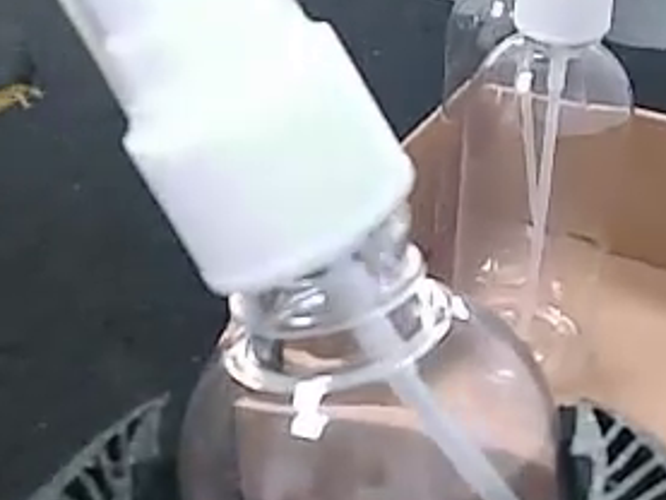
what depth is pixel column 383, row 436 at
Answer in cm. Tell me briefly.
10.8 centimeters from the camera.
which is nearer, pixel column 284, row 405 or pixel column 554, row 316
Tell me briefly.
It looks like pixel column 284, row 405 is nearer.
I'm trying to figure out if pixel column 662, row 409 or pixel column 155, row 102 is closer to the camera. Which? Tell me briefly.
I'd say pixel column 155, row 102.
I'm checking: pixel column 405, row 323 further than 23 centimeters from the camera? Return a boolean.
false
